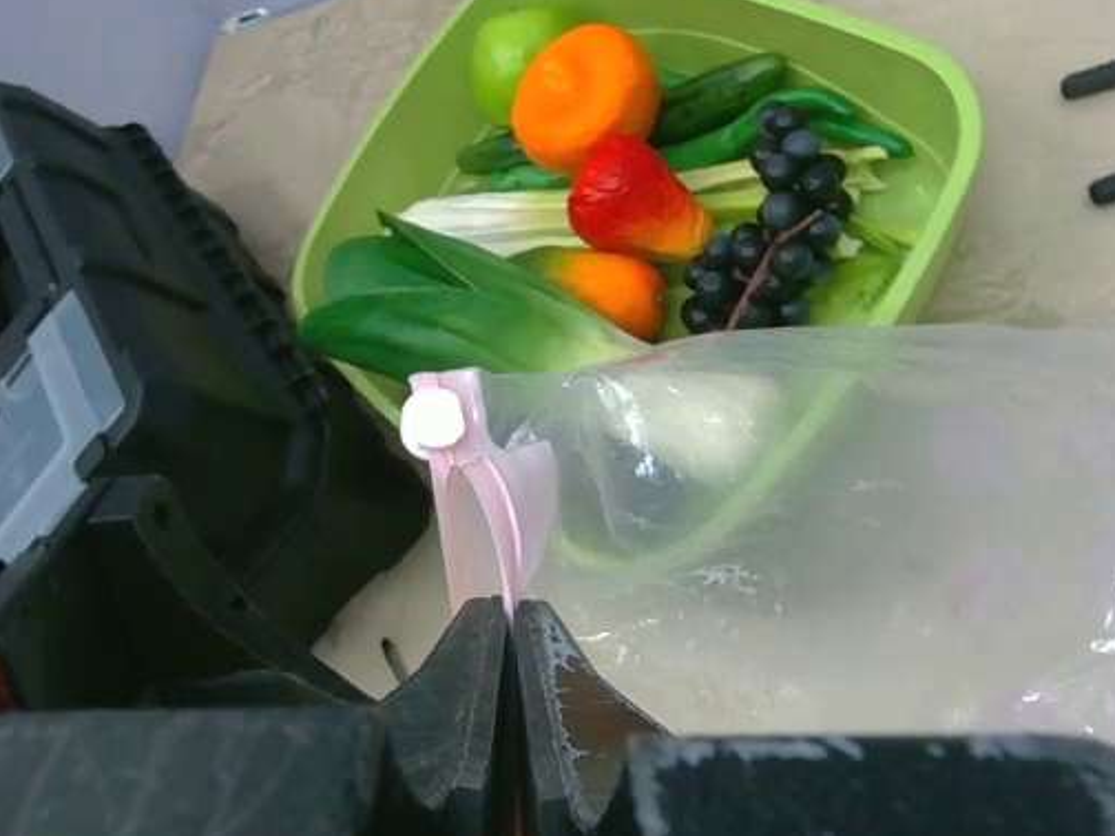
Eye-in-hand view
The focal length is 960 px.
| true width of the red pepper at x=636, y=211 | 0.071m |
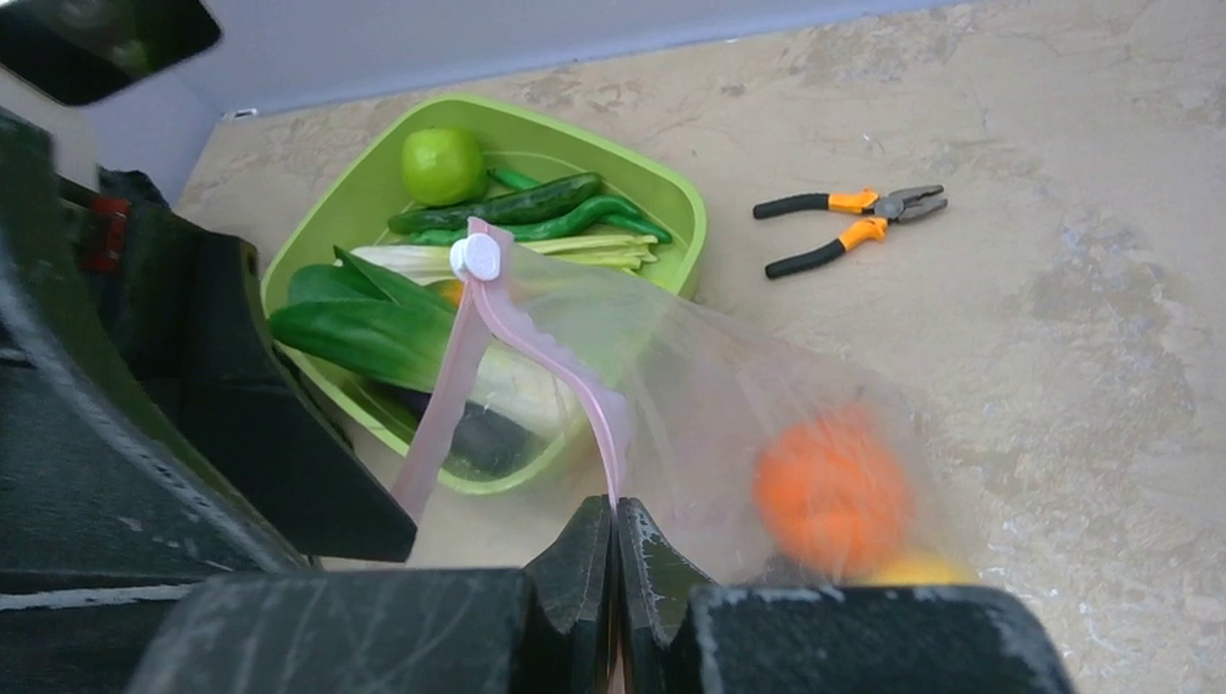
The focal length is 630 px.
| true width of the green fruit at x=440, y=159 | 0.074m |
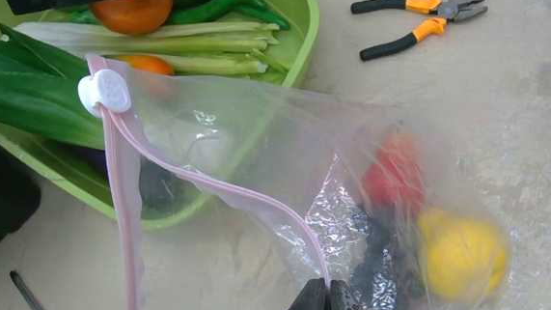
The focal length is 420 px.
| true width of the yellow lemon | 0.069m |
